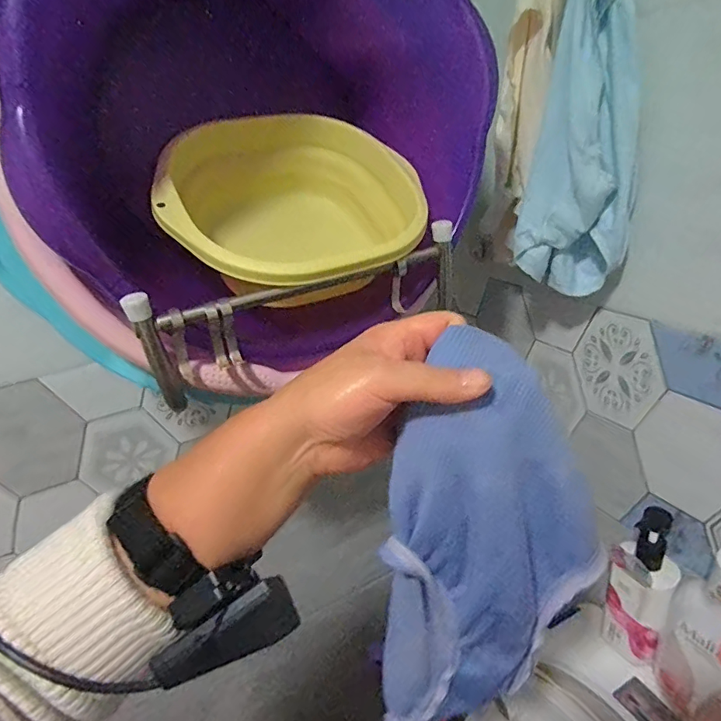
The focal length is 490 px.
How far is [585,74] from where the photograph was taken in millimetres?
461

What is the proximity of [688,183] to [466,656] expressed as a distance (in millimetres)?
494

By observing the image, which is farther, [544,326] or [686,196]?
[544,326]

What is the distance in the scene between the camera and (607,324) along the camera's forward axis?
0.597 meters

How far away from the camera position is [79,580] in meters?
0.244

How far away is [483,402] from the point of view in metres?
0.276

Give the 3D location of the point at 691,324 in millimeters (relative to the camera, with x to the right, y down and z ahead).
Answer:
(348, -38, 511)

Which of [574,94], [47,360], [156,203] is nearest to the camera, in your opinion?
[156,203]

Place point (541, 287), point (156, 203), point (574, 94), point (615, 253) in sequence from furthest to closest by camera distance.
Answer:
1. point (541, 287)
2. point (615, 253)
3. point (574, 94)
4. point (156, 203)

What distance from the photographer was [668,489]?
0.583m

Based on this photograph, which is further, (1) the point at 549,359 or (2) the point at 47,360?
(1) the point at 549,359

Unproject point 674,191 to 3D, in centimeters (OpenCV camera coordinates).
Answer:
(32.9, -17.7, 50.8)

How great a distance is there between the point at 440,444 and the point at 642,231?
41.9 centimetres

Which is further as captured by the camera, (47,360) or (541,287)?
(541,287)

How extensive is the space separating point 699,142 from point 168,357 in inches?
21.20

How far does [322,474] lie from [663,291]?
0.458m

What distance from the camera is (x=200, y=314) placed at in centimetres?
35.0

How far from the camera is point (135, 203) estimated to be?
38.2 centimetres

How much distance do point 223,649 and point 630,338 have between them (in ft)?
1.766

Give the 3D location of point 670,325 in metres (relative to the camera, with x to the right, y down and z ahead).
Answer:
(0.339, -0.039, 0.530)

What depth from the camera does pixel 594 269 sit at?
1.809 feet

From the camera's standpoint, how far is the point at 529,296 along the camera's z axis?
697mm

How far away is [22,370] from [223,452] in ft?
1.434
